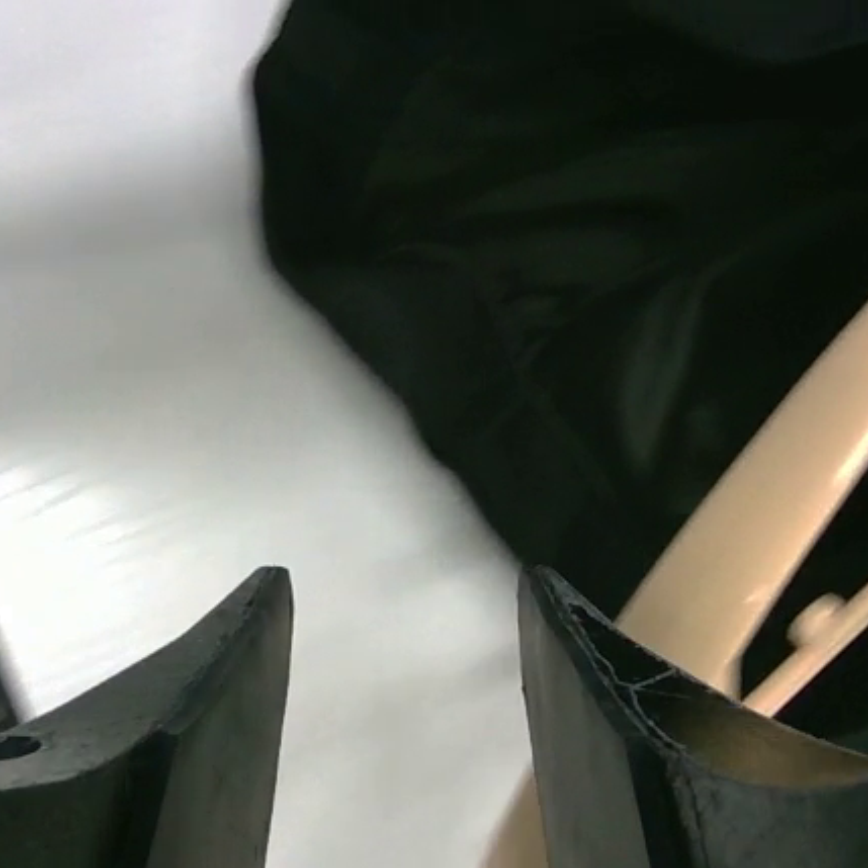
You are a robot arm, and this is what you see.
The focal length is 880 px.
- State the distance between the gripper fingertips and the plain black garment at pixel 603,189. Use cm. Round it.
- 15 centimetres.
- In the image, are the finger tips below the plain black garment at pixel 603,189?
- Yes.
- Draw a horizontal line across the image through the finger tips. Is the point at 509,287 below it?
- No.
